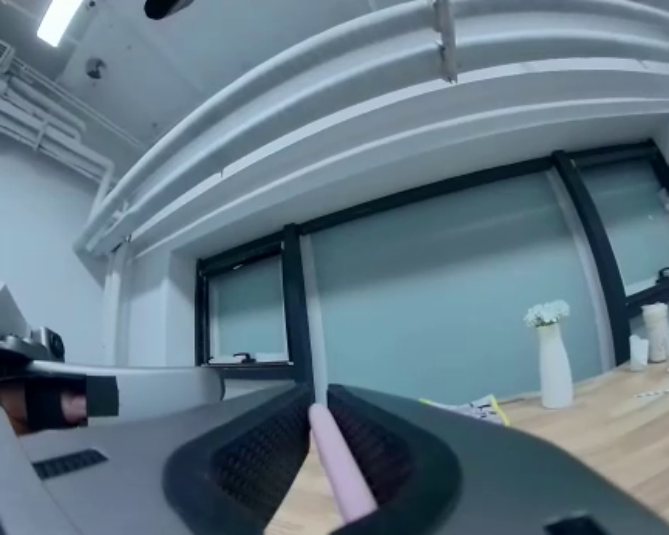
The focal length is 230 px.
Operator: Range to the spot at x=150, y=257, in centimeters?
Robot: 159.2 centimeters, roughly.
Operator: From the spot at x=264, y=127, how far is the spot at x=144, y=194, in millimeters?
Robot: They're about 1043 millimeters apart.
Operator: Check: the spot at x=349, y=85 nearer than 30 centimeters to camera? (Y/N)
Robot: N
